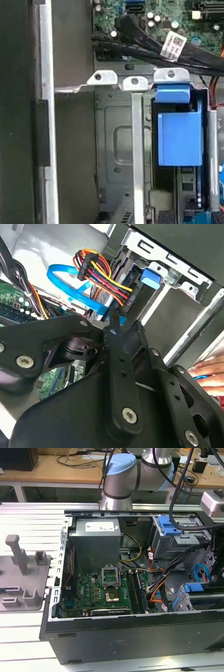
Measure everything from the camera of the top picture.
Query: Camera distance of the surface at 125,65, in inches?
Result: roughly 13.0 inches
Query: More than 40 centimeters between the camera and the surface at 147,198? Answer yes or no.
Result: no
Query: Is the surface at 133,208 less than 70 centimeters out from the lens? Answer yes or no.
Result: yes
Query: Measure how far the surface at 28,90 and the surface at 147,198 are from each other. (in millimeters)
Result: roughly 79 millimeters
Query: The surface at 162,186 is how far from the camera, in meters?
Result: roughly 0.185 meters
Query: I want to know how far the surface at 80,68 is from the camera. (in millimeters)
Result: roughly 276 millimeters
